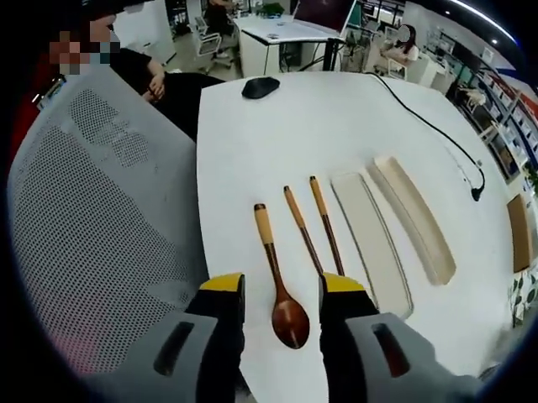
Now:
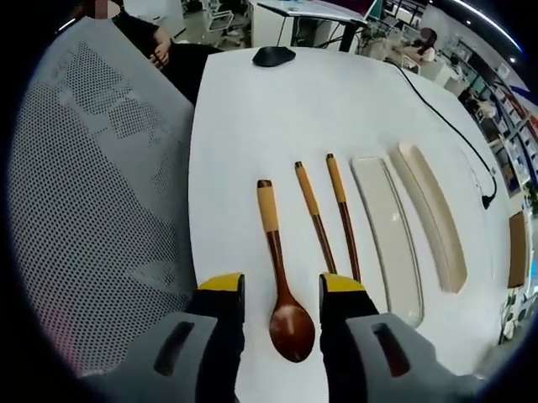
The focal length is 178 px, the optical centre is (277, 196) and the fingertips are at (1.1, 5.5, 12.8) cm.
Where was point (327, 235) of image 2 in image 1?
[313, 243]
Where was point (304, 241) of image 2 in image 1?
[295, 250]
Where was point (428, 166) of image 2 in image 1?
[406, 174]
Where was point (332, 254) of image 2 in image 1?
[319, 259]
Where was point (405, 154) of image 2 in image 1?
[382, 167]
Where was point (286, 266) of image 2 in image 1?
[281, 271]
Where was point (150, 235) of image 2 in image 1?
[165, 258]
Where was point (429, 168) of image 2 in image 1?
[407, 176]
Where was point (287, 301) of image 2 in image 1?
[285, 298]
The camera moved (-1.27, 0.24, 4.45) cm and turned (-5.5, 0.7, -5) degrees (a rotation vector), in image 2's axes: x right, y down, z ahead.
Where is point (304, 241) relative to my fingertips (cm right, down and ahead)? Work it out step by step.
Same point in image 1: (295, 250)
Lens distortion: too large to triangulate
Depth ≈ 16.5 cm
Right of the camera ≈ 2.6 cm
Down from the camera ≈ 4.3 cm
From the fingertips = (right, down, depth) - fingertips = (2.6, 4.3, 16.5) - (1.1, 5.5, 12.8) = (1.5, -1.2, 3.7) cm
Would the fingertips close on that exact spot? no
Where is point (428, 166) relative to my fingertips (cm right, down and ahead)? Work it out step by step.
Same point in image 1: (406, 174)
Lens distortion: too large to triangulate
Depth ≈ 19.4 cm
Right of the camera ≈ 22.6 cm
Down from the camera ≈ -4.4 cm
From the fingertips = (right, down, depth) - fingertips = (22.6, -4.4, 19.4) - (1.1, 5.5, 12.8) = (21.5, -9.9, 6.6) cm
Would the fingertips close on that exact spot? no
